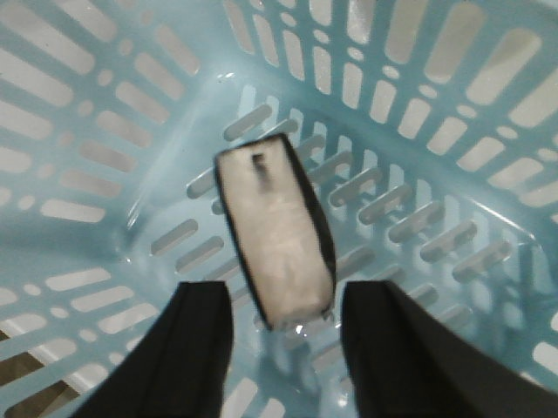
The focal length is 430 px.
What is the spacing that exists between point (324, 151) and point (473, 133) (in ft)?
0.33

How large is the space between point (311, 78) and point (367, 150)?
2.30 inches

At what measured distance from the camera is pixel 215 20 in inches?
9.79

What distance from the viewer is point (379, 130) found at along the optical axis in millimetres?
268

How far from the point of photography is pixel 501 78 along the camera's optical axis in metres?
0.16

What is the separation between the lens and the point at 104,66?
0.717 ft

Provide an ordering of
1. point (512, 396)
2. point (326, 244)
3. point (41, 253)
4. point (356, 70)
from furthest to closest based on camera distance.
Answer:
point (41, 253), point (356, 70), point (326, 244), point (512, 396)

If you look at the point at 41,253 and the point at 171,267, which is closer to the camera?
the point at 41,253

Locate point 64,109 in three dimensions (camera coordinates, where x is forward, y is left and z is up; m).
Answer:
(0.212, 0.104, 0.044)

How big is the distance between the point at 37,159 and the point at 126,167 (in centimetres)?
6.5

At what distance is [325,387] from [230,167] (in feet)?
0.52

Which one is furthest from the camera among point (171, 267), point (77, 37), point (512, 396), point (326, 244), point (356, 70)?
point (171, 267)

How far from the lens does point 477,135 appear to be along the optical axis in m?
0.21

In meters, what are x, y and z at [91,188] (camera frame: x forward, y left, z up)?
(0.257, 0.110, 0.006)

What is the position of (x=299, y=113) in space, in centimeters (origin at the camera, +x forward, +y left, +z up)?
(29.3, -1.6, 5.8)

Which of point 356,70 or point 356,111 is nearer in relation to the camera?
point 356,70

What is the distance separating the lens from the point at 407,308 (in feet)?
0.30

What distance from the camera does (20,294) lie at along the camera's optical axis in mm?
214

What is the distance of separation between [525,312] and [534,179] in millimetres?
88

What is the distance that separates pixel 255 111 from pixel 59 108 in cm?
12.8

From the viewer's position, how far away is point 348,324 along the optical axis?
0.338 ft

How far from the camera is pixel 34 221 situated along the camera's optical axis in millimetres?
230

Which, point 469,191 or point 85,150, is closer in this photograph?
point 85,150
